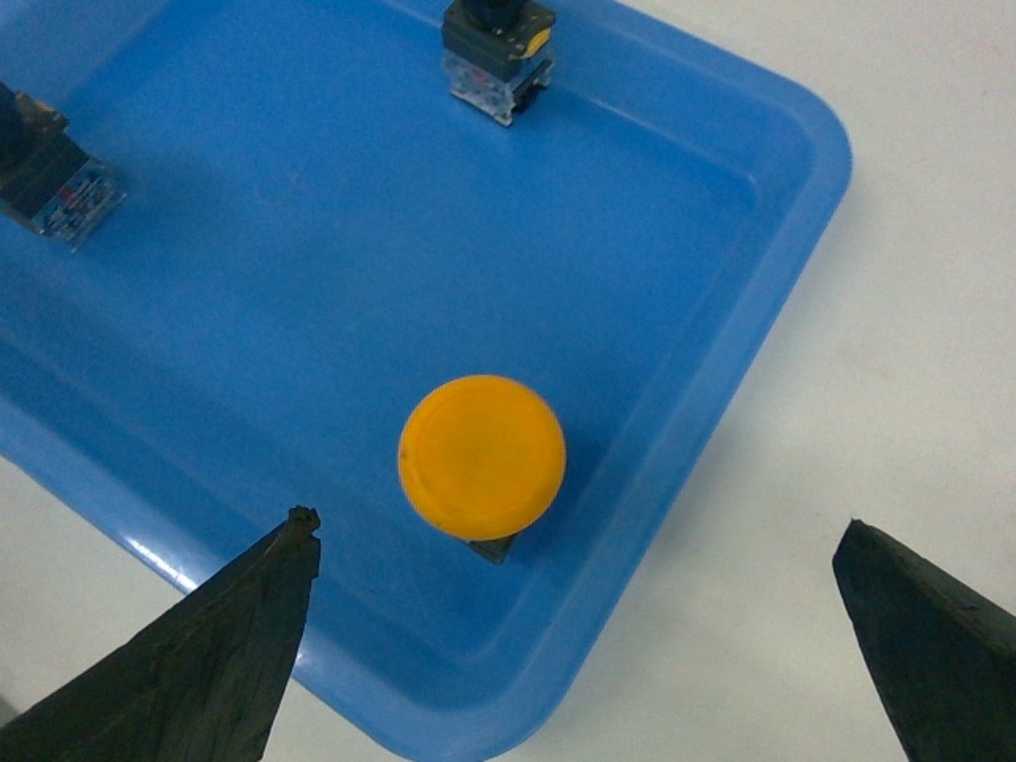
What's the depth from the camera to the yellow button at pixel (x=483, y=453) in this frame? Close to 15 cm.
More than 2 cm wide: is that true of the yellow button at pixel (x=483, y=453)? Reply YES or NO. YES
